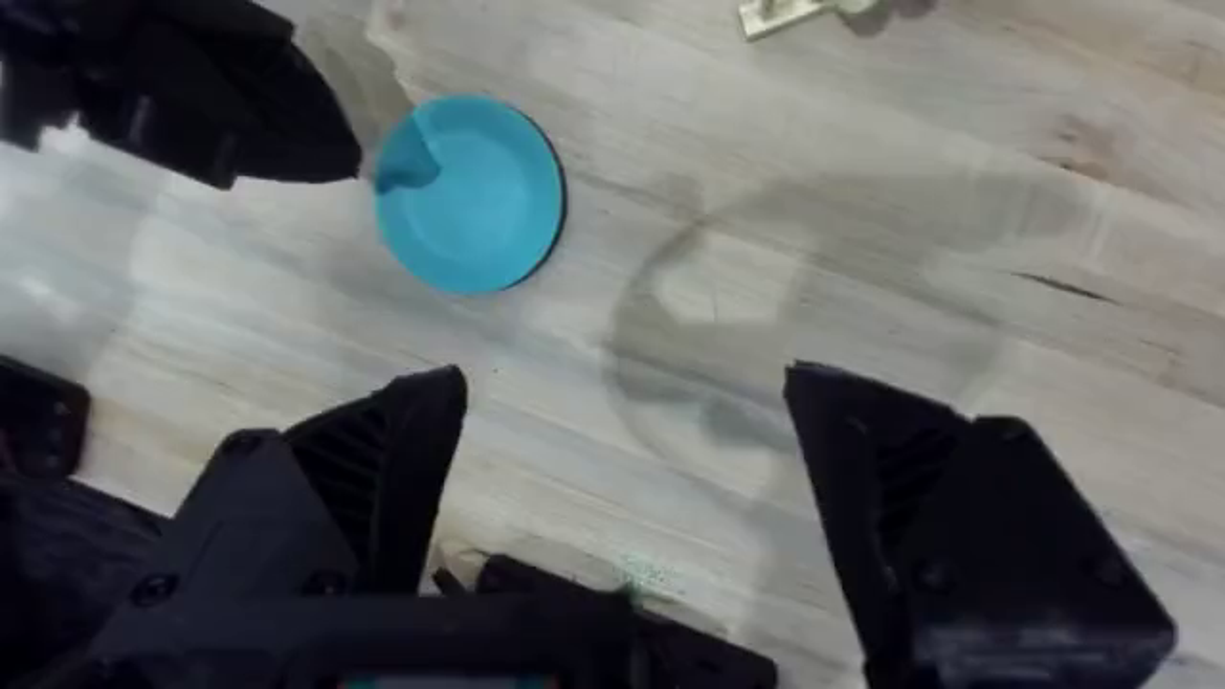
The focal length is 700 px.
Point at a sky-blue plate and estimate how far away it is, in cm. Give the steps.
Position in the image: (469, 188)
Opposite edges: (469, 96), (469, 291)
Apparent span = 291 - 96 = 195 px
True span ≈ 11.3 cm
Distance from the camera = focal length · true span / apparent span = 700 · 11.3 / 195 = 40.6 cm
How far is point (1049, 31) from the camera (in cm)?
36.3
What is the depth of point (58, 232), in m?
0.463
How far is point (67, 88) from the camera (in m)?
0.254
